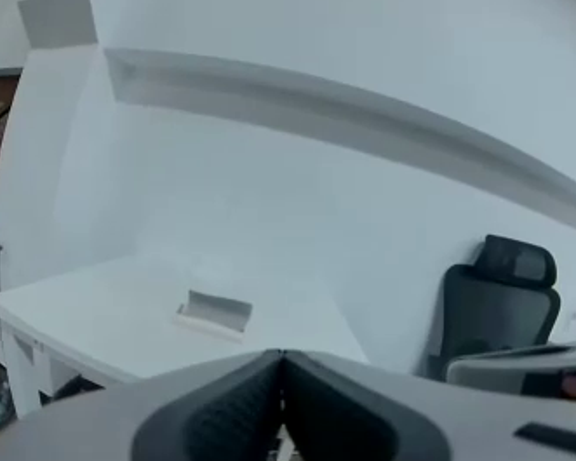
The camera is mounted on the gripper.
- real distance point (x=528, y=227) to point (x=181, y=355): 1402 mm
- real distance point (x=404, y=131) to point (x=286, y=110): 452 mm
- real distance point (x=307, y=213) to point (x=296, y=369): 852 mm
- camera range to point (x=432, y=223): 940 mm
